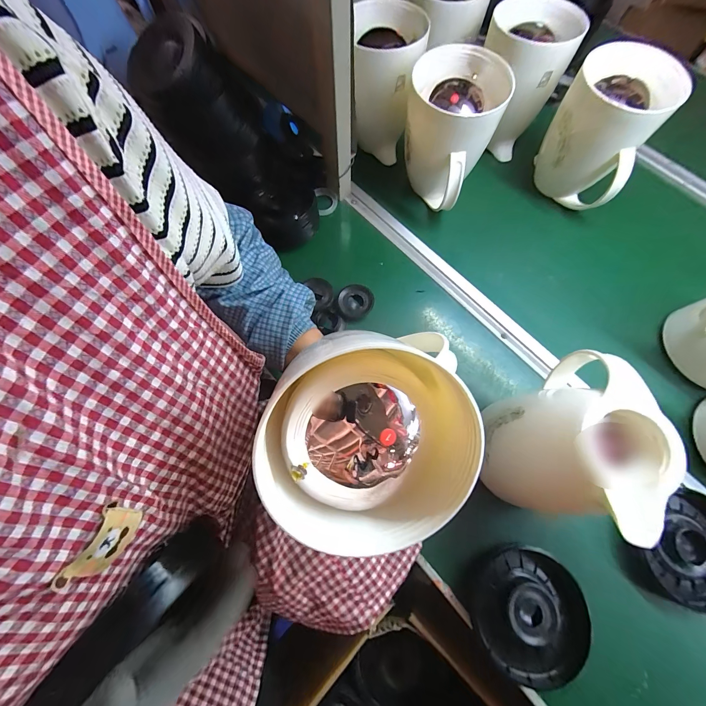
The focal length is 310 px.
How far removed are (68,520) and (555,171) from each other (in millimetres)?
757

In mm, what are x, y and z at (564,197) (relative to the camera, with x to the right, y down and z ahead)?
(404, -298, 594)

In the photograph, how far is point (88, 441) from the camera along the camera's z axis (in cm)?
17.5

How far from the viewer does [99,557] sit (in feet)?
0.597

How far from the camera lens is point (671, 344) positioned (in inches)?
19.35

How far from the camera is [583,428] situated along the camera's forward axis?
0.939 ft

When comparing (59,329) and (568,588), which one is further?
(568,588)

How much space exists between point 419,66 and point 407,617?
0.805 m

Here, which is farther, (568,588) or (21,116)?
(568,588)

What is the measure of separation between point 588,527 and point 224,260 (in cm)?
61.0

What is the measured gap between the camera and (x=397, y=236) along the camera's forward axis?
58.5cm

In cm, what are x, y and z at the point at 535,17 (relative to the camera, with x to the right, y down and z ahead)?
(29.5, -54.4, 50.5)

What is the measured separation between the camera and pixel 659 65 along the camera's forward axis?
44.3 cm

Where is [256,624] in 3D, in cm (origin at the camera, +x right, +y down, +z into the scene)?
(-13.3, 37.5, 42.9)

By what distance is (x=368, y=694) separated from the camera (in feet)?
1.593

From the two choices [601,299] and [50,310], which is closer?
[50,310]

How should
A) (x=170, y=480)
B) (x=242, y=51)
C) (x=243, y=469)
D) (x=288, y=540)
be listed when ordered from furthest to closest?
1. (x=242, y=51)
2. (x=288, y=540)
3. (x=243, y=469)
4. (x=170, y=480)

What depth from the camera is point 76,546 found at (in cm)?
17.3

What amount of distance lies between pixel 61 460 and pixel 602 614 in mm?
638

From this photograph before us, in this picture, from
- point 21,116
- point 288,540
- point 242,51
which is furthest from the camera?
point 242,51

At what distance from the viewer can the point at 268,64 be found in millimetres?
554

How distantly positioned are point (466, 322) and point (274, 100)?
0.558 meters

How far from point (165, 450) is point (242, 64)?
2.402 ft
